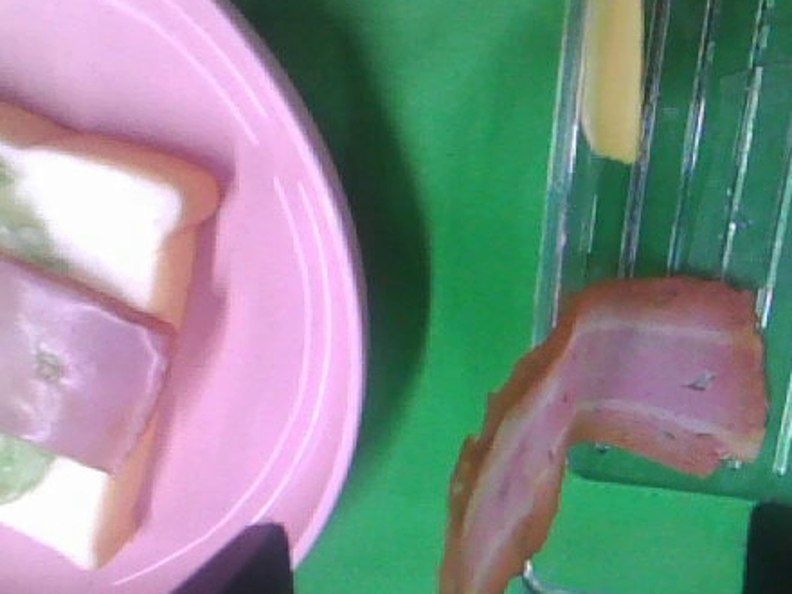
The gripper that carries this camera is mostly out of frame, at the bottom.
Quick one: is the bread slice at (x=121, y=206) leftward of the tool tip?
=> Yep.
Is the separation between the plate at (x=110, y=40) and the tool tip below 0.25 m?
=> Yep.
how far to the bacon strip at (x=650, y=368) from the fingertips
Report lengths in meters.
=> Approximately 0.104 m.
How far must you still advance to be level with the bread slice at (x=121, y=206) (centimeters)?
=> Approximately 9.9 cm.
